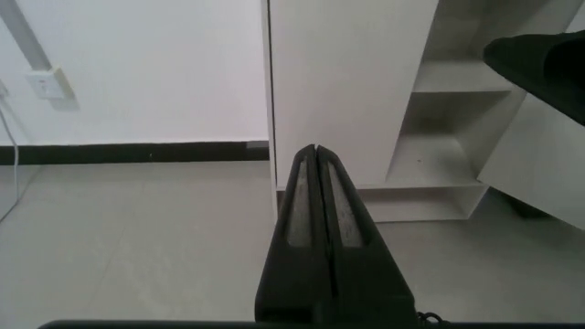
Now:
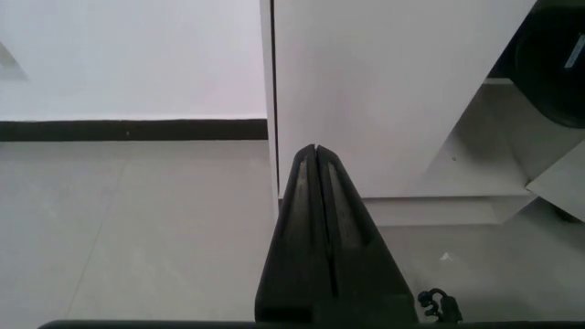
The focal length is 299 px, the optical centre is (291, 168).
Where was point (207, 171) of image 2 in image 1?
[216, 183]
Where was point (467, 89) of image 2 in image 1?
[404, 89]
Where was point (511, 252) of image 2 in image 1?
[476, 240]
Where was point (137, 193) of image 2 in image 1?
[157, 201]
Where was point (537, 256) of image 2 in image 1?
[499, 243]
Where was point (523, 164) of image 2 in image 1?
[471, 161]
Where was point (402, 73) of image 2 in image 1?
[357, 78]
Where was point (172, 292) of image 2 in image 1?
[186, 276]
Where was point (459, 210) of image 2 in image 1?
[429, 208]
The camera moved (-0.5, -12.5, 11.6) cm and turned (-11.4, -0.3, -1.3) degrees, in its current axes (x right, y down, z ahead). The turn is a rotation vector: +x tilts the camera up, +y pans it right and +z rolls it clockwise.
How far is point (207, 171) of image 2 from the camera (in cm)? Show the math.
Match in image 1: (216, 183)
Lens distortion: small
Corrected for the turn = (216, 183) rotated by (11.4, 0.3, 1.3) degrees = (217, 121)
Disparity in y = 121 − 171 = -50 px
Pixels from centre = 121 − 168 = -47 px
Depth = (focal length × move down − pixels from centre × move ahead) / disparity = (299 × (-12.5) − (-47) × 11.6) / (-50) = (-3737.5 − (-545.2)) / (-50) = -3192.3 / (-50) = 63.8 cm
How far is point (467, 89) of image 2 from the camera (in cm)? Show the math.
Match in image 1: (404, 89)
Lens distortion: small
Corrected for the turn = (404, 89) rotated by (11.4, 0.3, 1.3) degrees = (417, 24)
Disparity in y = 24 − 89 = -65 px
Pixels from centre = 24 − 168 = -144 px
Depth = (focal length × move down − pixels from centre × move ahead) / disparity = (299 × (-12.5) − (-144) × 11.6) / (-65) = (-3737.5 − (-1670.4)) / (-65) = -2067.1 / (-65) = 31.8 cm
